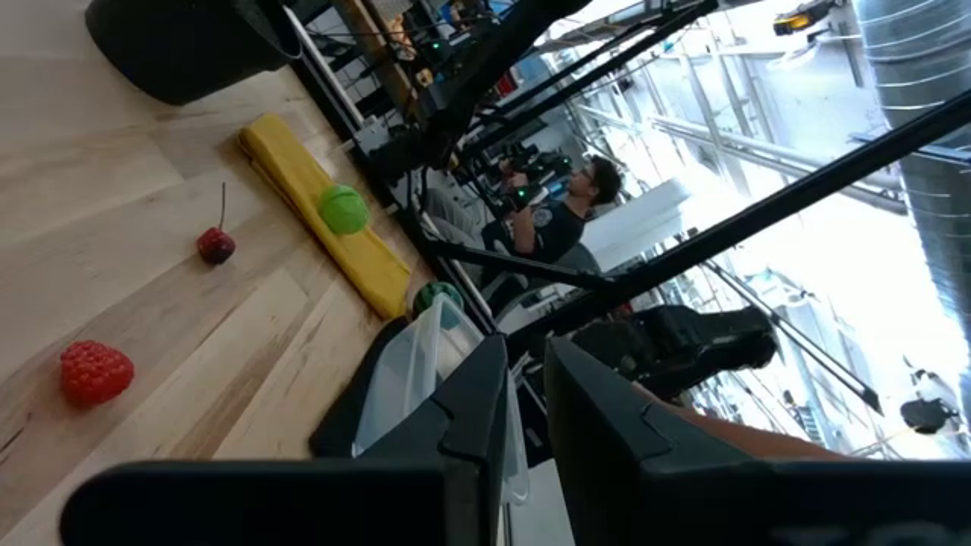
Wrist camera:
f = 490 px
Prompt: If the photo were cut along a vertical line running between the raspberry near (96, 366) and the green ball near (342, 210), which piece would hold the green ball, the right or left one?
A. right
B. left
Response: A.

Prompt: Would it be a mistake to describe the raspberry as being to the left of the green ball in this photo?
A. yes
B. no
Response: B.

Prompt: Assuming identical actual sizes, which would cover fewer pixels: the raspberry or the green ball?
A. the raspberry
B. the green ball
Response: B.

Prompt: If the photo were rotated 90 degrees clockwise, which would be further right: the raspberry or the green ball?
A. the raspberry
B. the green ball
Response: B.

